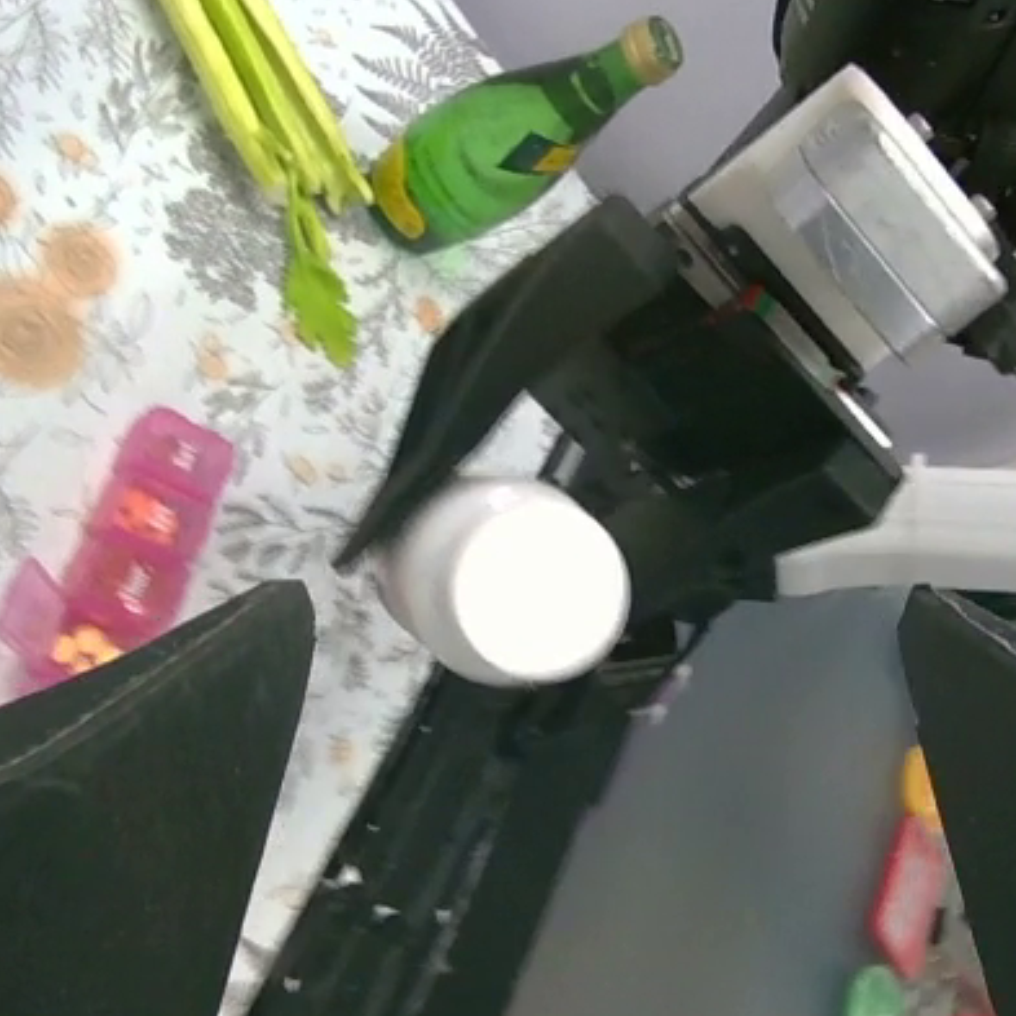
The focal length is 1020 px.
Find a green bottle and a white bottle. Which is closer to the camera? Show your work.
Green bottle: pixel (500, 140), depth ≈ 48.5 cm
White bottle: pixel (500, 577), depth ≈ 21.8 cm
Depths: 21.8 < 48.5
Closer: white bottle
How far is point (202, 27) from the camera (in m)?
0.46
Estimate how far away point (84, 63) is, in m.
0.44
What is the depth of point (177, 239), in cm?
45.2
